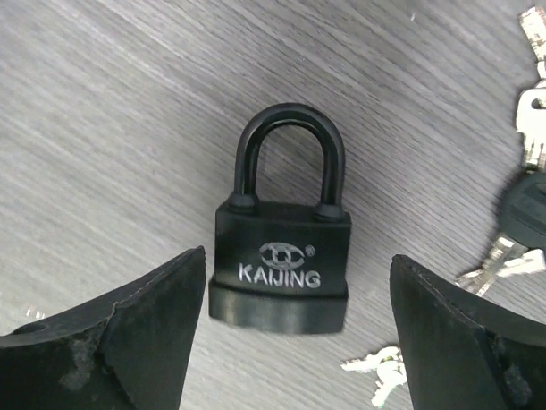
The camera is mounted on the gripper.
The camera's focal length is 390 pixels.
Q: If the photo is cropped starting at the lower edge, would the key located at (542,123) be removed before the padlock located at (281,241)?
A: no
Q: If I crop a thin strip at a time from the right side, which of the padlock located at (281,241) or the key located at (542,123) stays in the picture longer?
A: the padlock
